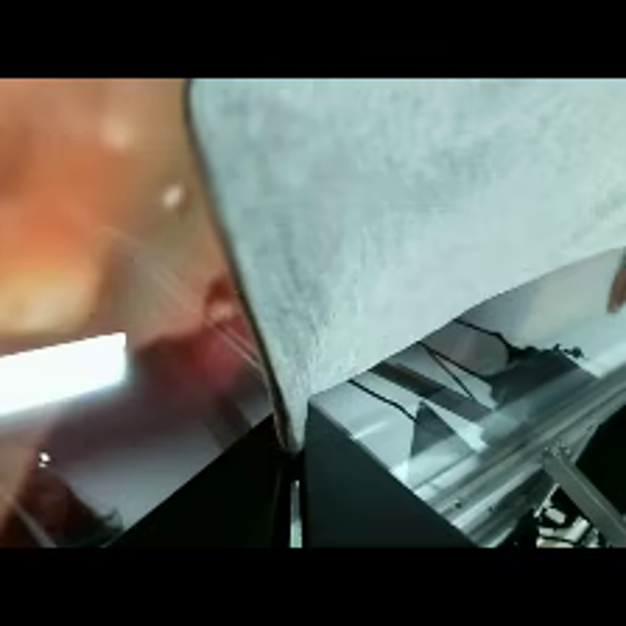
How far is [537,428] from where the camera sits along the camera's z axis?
60.3cm

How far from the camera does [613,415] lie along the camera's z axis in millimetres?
727

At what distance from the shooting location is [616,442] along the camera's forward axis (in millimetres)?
717

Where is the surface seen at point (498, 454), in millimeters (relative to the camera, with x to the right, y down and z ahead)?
(174, 110, 564)

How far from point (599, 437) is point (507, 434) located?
236 millimetres

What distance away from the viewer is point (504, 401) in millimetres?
505

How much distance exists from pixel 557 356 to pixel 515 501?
0.820 ft

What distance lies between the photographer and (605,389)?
2.299 ft

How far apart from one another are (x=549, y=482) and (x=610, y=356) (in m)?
0.18

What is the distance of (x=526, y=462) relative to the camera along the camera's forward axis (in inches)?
23.93

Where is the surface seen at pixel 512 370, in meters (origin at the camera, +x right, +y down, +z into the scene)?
(0.161, 0.034, 0.491)

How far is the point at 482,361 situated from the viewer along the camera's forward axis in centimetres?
44.8

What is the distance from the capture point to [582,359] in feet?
1.92

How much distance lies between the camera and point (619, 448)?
71.3 cm

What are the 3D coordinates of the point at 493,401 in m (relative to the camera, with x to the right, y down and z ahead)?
(0.147, 0.056, 0.490)
